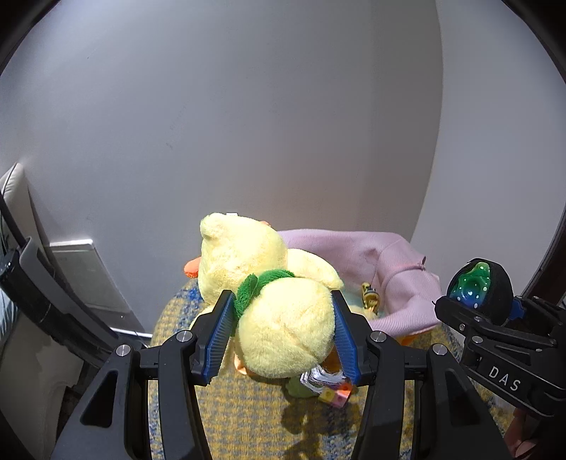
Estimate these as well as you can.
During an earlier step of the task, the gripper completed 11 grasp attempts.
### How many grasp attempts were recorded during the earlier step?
11 grasp attempts

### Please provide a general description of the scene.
A two-fingered black gripper is positioned in front of a pale yellow plush toy with a green band around its neck. Behind the toy are a soft pink fabric item and several small colourful objects, all set against a plain grey wall. Black mechanical equipment is visible at the left and right sides of the view.

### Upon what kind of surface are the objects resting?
The objects rest on a woven, patterned fabric surface.

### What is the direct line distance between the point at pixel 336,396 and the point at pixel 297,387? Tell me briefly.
0.059 m or so.

